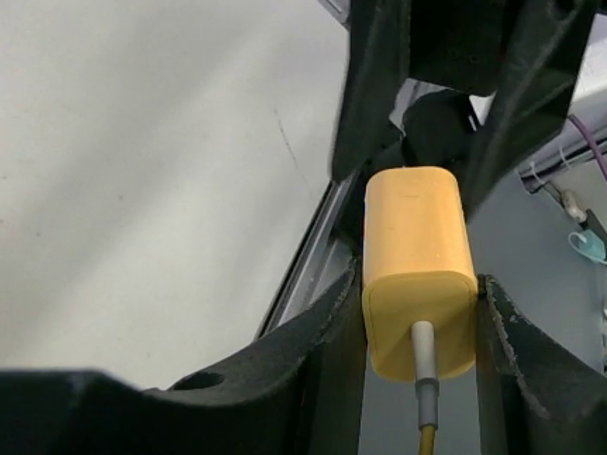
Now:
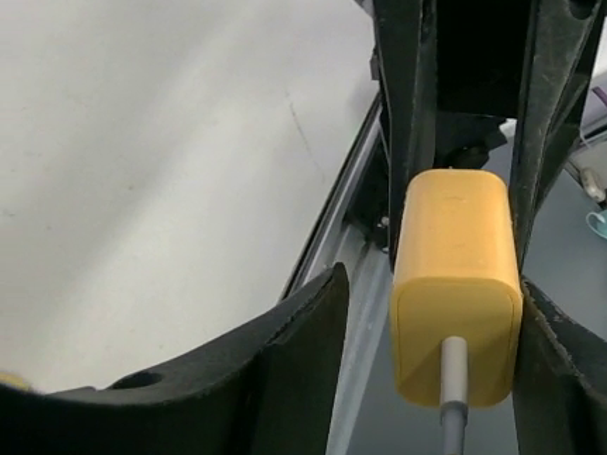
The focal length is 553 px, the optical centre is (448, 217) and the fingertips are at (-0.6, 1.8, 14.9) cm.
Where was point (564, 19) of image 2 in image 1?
[544, 18]
